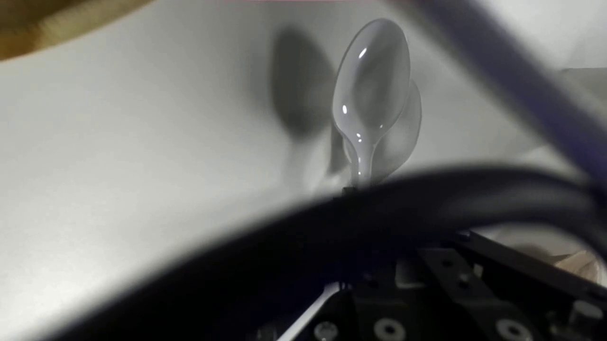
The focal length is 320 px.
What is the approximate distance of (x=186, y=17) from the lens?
12.5 centimetres

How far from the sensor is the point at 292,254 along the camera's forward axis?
109mm

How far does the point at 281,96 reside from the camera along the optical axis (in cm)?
15.1

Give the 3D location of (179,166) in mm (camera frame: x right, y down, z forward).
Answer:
(-53, -2, 144)

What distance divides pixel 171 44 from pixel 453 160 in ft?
0.58

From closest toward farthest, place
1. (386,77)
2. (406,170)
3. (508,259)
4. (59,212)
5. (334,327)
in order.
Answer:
(334,327) < (508,259) < (59,212) < (386,77) < (406,170)

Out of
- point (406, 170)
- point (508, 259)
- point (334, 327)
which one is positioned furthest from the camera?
point (406, 170)

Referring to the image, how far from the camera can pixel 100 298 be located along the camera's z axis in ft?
0.49

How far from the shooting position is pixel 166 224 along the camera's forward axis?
0.15 metres

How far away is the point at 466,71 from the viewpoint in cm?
19.0

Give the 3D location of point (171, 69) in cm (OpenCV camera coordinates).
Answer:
(-5.1, -4.0, 12.9)

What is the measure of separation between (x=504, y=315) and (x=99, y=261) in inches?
6.02

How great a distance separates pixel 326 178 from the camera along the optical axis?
0.18 m

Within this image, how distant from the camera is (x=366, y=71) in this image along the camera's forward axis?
6.41 inches

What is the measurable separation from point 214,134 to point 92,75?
5.0 cm

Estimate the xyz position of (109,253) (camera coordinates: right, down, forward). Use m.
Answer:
(-0.084, 0.037, 0.145)

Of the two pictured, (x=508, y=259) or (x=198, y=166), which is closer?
(x=508, y=259)

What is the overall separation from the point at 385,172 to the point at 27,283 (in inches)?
7.04

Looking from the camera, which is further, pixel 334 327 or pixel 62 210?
pixel 62 210

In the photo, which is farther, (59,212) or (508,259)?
(59,212)

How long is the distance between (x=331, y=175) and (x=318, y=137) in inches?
0.96

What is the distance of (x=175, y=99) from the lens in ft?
0.44

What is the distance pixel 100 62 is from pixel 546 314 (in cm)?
16.7
